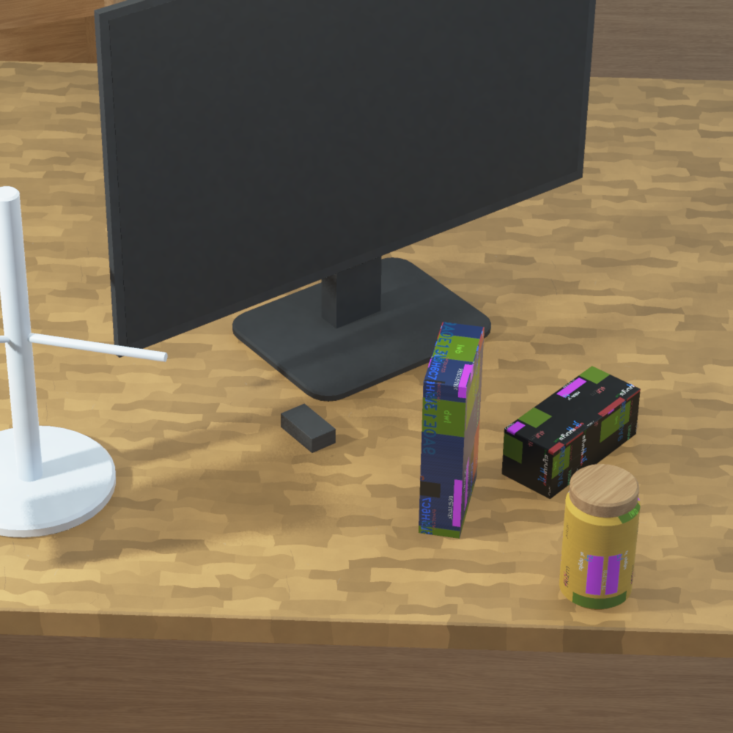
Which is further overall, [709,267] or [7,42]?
[7,42]

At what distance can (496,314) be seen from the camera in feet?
7.662

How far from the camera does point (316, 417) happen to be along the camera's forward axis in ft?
7.083

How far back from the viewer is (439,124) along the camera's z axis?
2.231 metres

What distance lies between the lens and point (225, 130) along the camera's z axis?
2.067m

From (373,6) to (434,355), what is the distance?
344 millimetres

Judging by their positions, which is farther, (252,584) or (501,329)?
(501,329)

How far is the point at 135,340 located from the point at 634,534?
50.2 centimetres

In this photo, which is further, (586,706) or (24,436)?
(586,706)

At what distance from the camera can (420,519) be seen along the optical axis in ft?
6.683

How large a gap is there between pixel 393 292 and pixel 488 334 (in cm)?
11.4

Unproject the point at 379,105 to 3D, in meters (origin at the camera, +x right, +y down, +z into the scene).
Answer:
(0.012, -0.244, 2.170)

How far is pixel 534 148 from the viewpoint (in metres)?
2.331

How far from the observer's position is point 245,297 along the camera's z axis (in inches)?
85.85

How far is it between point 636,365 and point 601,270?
17.3 centimetres

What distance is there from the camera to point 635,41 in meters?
4.394

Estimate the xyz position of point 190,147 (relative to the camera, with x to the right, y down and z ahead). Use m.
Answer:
(-0.155, -0.194, 2.052)

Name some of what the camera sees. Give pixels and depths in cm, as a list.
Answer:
- box [570, 431]: 208.4 cm
- block [308, 428]: 214.5 cm
